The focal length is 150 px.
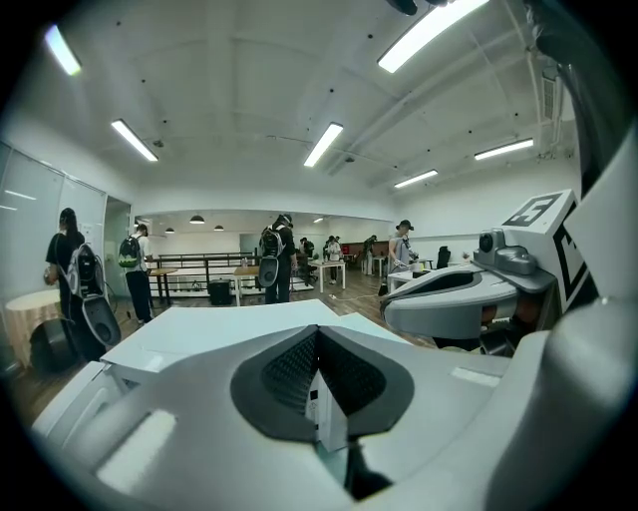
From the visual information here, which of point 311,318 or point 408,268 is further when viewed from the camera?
point 408,268

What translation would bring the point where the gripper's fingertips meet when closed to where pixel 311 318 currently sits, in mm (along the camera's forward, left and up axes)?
(213, 24, -98)

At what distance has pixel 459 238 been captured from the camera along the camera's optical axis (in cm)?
344.1

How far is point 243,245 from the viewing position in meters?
4.528

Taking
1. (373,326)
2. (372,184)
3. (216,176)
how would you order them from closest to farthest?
(373,326)
(216,176)
(372,184)

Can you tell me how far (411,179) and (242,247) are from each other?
5309 millimetres

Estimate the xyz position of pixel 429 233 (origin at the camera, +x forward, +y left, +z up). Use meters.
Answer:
(4.278, -3.628, 0.624)

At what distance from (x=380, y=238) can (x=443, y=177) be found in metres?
3.053

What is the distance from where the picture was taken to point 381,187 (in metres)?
5.060

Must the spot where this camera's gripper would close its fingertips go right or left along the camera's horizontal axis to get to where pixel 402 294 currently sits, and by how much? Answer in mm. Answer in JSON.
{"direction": "right", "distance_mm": 62}

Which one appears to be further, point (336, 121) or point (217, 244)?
point (217, 244)

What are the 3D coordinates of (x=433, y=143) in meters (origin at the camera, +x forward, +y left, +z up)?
(2.434, -2.560, 2.439)

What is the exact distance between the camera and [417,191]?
14.940 ft

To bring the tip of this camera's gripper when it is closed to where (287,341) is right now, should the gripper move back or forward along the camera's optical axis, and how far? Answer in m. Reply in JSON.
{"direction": "back", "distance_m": 0.029}

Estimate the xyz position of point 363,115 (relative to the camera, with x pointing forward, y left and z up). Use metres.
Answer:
(2.172, -0.834, 2.559)

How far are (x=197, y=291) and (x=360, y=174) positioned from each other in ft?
18.602

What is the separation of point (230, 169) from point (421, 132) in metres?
4.447

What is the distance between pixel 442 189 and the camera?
3.756 m

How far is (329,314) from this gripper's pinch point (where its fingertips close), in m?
0.255

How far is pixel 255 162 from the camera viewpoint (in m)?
3.410

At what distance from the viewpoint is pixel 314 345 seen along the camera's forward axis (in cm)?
9.8

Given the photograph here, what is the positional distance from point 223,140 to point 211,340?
409.2 cm

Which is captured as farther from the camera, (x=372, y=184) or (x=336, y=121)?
(x=372, y=184)

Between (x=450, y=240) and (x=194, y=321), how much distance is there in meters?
5.488

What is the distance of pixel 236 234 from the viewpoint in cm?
441.3

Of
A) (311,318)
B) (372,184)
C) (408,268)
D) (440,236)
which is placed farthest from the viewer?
(372,184)

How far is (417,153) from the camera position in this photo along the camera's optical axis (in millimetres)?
2906
